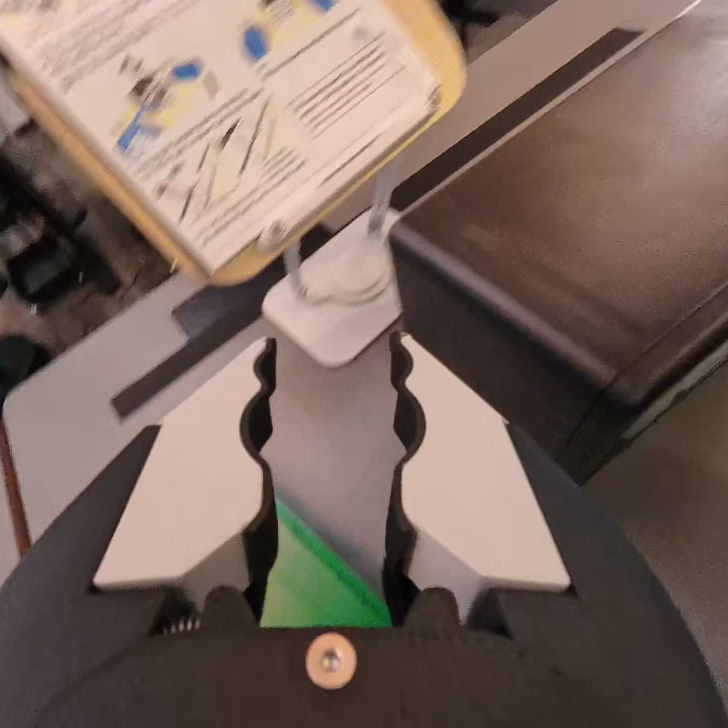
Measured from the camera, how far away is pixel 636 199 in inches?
8.62

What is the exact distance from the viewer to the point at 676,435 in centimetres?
35.7

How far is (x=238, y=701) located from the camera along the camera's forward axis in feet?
0.141

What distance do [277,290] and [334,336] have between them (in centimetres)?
11.9

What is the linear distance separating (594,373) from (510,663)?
15.5cm

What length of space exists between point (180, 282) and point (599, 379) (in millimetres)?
578

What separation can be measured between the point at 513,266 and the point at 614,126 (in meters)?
0.117

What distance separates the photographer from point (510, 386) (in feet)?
0.796

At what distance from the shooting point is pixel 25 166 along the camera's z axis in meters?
2.538

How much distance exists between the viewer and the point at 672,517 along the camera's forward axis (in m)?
0.326

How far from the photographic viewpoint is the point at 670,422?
1.193ft

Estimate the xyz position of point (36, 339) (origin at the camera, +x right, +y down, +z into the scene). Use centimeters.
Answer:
(-141.5, -10.2, 164.1)

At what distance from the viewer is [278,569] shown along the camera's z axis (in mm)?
352

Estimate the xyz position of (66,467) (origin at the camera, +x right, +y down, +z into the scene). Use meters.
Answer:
(-0.361, 0.126, 0.457)

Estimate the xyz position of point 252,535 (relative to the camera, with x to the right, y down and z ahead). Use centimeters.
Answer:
(-1.9, 3.0, 6.7)

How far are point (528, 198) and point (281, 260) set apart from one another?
401 millimetres

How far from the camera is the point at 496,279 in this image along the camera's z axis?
0.213 metres
